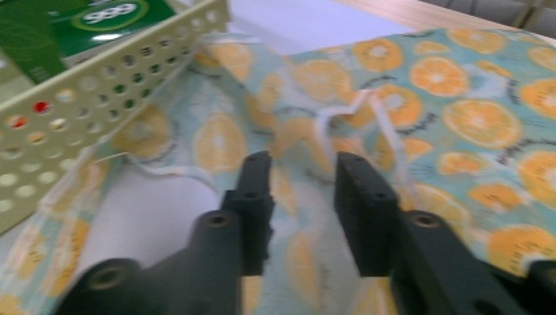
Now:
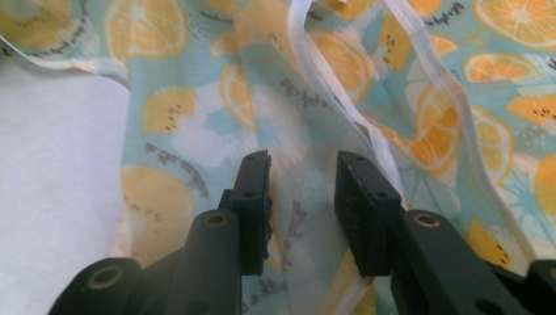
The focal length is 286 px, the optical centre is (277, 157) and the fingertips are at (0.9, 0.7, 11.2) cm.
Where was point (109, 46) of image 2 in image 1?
[196, 159]
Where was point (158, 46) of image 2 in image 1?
[231, 162]
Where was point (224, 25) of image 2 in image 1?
[269, 137]
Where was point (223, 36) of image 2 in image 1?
[267, 145]
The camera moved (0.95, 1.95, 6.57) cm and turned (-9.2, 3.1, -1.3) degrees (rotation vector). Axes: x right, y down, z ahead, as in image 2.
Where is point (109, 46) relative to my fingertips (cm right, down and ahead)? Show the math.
In image 1: (196, 159)
Lens distortion: small
Corrected for the turn = (196, 159) rotated by (9.2, -3.1, 1.3) degrees = (178, 110)
Parallax in x = 178 - 109 = 69 px
Pixels from centre = 178 - 277 = -99 px
Depth = (focal length * move right - pixels from centre * move ahead) / parallax = (286 * 0.95 - (-99) * 6.57) / 69 = (271.7 - (-650.43)) / 69 = 922.13 / 69 = 13.4 cm
Right of the camera = (x - centre x) * depth / focal length = (109 - 277) * 13.4 / 286 = -7.9 cm
Down from the camera = (y - centre y) * depth / focal length = (46 - 157) * 13.4 / 286 = -5.2 cm
Offset = (right, down, depth) - fingertips = (-7.9, -5.2, 13.4) - (0.9, 0.7, 11.2) = (-8.8, -5.9, 2.2) cm
Is that point where the fingertips would close? no
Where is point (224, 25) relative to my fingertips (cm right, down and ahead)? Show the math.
In image 1: (269, 137)
Lens distortion: small
Corrected for the turn = (269, 137) rotated by (9.2, -3.1, 1.3) degrees = (254, 89)
Parallax in y = 89 - 25 = 64 px
Pixels from centre = 89 - 157 = -68 px
Depth = (focal length * move down - pixels from centre * move ahead) / parallax = (286 * 1.95 - (-68) * 6.57) / 64 = (557.7 - (-446.76)) / 64 = 1004.46 / 64 = 15.7 cm
Right of the camera = (x - centre x) * depth / focal length = (224 - 277) * 15.7 / 286 = -2.9 cm
Down from the camera = (y - centre y) * depth / focal length = (25 - 157) * 15.7 / 286 = -7.2 cm
Offset = (right, down, depth) - fingertips = (-2.9, -7.2, 15.7) - (0.9, 0.7, 11.2) = (-3.8, -7.9, 4.5) cm
Is that point where the fingertips would close? no
